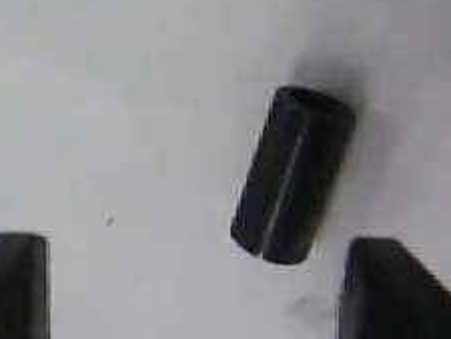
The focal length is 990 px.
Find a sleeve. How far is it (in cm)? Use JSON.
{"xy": [295, 173], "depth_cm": 20.1}
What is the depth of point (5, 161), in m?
0.254
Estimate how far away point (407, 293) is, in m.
0.099
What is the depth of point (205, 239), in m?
0.227
